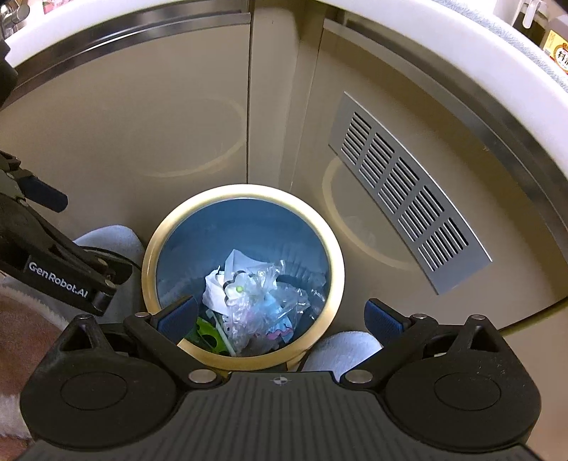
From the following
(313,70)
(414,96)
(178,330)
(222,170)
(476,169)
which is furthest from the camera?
(222,170)

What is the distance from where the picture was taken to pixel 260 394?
50 mm

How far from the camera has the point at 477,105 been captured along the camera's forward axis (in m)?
0.131

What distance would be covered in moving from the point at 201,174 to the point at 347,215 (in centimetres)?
24.2

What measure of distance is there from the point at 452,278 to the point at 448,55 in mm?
195

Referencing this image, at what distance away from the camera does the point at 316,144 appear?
0.361 metres

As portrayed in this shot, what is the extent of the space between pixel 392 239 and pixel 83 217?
1.472 feet

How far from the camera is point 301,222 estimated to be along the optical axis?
16.51 inches

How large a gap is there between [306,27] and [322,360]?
16.48 inches

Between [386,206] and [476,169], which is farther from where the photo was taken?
[386,206]

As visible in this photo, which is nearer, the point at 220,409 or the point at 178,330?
the point at 220,409

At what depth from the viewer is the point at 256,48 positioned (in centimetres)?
27.3

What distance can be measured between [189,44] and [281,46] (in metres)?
0.122

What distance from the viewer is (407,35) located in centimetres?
13.9

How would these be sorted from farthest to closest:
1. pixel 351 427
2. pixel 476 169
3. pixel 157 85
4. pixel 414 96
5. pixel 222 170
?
pixel 222 170 > pixel 157 85 > pixel 414 96 > pixel 476 169 > pixel 351 427

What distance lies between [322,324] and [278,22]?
1.279 ft

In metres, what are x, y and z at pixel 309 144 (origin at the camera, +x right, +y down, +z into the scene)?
(0.039, -0.137, 0.377)

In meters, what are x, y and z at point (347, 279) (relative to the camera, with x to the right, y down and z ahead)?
(0.103, 0.069, 0.420)

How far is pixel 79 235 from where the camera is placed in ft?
1.183

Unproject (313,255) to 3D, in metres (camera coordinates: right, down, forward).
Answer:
(0.049, 0.030, 0.433)

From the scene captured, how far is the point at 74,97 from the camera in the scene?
0.647 ft

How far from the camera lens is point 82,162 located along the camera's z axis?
0.271 m

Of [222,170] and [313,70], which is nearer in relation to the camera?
[313,70]
